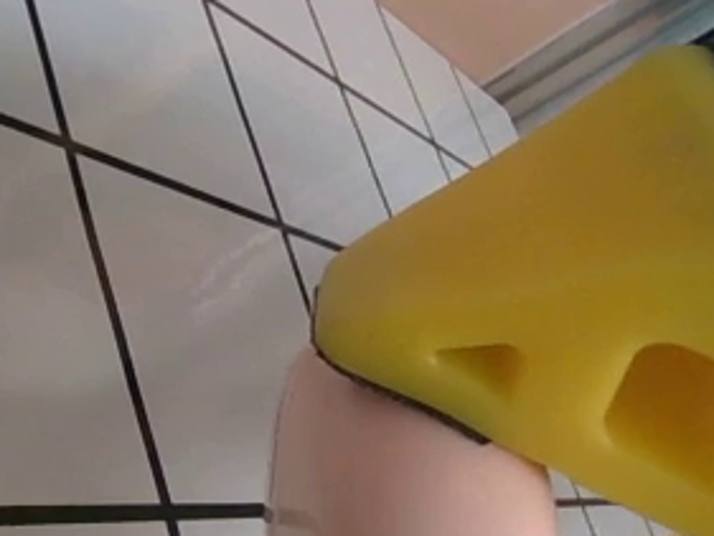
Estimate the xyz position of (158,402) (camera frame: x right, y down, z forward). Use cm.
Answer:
(-4.8, 3.2, 23.7)

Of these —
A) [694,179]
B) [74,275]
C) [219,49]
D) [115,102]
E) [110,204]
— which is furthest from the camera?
[219,49]

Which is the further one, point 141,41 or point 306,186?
point 306,186

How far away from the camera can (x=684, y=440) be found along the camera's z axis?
7.5cm

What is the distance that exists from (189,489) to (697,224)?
0.593ft

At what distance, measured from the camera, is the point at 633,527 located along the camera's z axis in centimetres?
52.6

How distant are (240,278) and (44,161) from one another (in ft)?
0.247

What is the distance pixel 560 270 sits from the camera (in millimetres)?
72

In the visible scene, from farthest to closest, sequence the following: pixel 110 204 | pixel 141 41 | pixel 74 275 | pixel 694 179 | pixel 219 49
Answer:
1. pixel 219 49
2. pixel 141 41
3. pixel 110 204
4. pixel 74 275
5. pixel 694 179

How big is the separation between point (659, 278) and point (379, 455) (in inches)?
0.97

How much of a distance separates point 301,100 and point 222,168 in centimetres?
9.8

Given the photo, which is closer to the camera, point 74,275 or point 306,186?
point 74,275

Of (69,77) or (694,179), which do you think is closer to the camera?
(694,179)

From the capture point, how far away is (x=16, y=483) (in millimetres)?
185

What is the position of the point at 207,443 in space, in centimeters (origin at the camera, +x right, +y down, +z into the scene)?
(-3.7, 4.4, 24.6)

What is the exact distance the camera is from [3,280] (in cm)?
21.1

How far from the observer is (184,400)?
0.808 feet

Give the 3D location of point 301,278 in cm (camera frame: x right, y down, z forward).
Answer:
(-1.9, 0.4, 33.7)

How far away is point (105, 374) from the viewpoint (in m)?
0.225

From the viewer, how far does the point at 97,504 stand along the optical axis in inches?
7.95

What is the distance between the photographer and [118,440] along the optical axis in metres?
0.218

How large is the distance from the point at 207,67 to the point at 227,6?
5.2cm

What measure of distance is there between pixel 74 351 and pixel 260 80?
0.192m
